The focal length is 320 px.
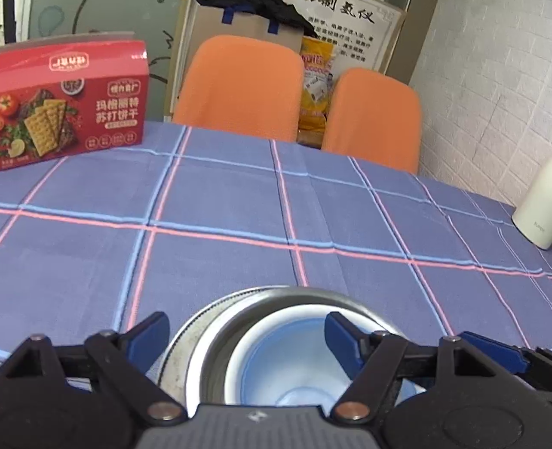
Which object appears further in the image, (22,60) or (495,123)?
(495,123)

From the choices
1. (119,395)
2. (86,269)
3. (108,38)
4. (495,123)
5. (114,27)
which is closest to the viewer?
(119,395)

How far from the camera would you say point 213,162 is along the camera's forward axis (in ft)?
1.460

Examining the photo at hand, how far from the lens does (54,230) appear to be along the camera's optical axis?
0.855 feet

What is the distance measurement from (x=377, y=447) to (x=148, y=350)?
0.301ft

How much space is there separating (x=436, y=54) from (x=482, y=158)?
1.939 feet

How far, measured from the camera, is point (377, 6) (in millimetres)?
1142

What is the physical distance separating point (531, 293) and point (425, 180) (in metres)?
0.327

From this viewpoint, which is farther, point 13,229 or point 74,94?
point 74,94

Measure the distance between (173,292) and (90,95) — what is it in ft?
0.958

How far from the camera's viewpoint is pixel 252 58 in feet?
2.842

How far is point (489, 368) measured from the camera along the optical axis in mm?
69

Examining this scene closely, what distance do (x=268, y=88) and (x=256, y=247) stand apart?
2.337 ft

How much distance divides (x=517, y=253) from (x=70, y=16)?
6.072 feet

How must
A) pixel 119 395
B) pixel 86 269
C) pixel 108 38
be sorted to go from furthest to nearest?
pixel 108 38 > pixel 86 269 > pixel 119 395

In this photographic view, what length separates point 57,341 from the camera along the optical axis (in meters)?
0.179

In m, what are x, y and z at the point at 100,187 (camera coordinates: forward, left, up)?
(0.333, 0.204, 0.045)

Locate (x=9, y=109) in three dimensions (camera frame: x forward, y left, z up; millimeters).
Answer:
(271, 324, 148)

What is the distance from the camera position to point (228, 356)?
15.3 cm

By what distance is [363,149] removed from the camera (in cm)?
103.3

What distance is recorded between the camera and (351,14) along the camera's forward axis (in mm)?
1179

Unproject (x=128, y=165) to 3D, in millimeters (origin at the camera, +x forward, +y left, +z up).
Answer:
(385, 193, 80)

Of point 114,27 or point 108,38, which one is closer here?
point 108,38
